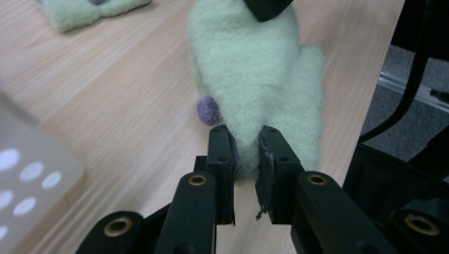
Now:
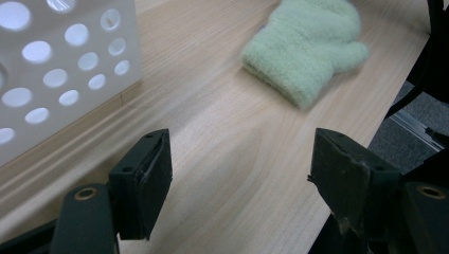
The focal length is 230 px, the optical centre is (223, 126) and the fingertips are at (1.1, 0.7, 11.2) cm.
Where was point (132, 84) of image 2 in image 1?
[76, 181]
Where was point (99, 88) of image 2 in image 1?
[29, 210]
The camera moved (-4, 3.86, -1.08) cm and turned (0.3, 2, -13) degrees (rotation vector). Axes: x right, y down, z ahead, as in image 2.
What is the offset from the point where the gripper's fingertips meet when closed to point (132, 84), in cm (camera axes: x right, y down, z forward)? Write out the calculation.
Match in image 1: (76, 181)
Lens distortion: small
With the camera's turn undone = (76, 181) rotated by (-0.3, -2, 13) degrees = (55, 147)
Shift in x = 55 − 132 = -77 px
Pixels from centre = 55 − 223 = -168 px
Depth = (focal length × move right − pixels from centre × move ahead) ÷ shift = (230 × (-4) − (-168) × (-1.08)) ÷ (-77) = (-920 − 181.44) ÷ (-77) = -1101.44 ÷ (-77) = 14.3 cm
Right of the camera = (x − centre x) × depth ÷ focal length = (132 − 223) × 14.3 ÷ 230 = -5.7 cm
Down from the camera = (y − centre y) × depth ÷ focal length = (84 − 126) × 14.3 ÷ 230 = -2.6 cm
From the fingertips = (right, down, depth) − fingertips = (-5.7, -2.6, 14.3) − (1.1, 0.7, 11.2) = (-6.8, -3.3, 3.1) cm
If I closed now, would that point be between the fingertips? no
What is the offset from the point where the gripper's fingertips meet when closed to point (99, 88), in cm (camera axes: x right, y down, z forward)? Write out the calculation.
Match in image 1: (29, 210)
Lens distortion: small
With the camera's turn undone = (29, 210) rotated by (-0.3, -2, 13) degrees = (0, 166)
Shift in x = 0 − 99 = -99 px
Pixels from centre = 0 − 223 = -223 px
Depth = (focal length × move right − pixels from centre × move ahead) ÷ shift = (230 × (-4) − (-223) × (-1.08)) ÷ (-99) = (-920 − 240.84) ÷ (-99) = -1160.84 ÷ (-99) = 11.7 cm
Right of the camera = (x − centre x) × depth ÷ focal length = (99 − 223) × 11.7 ÷ 230 = -6.3 cm
Down from the camera = (y − centre y) × depth ÷ focal length = (88 − 126) × 11.7 ÷ 230 = -1.9 cm
From the fingertips = (right, down, depth) − fingertips = (-6.3, -1.9, 11.7) − (1.1, 0.7, 11.2) = (-7.4, -2.6, 0.5) cm
If I closed now, would that point be between the fingertips? no
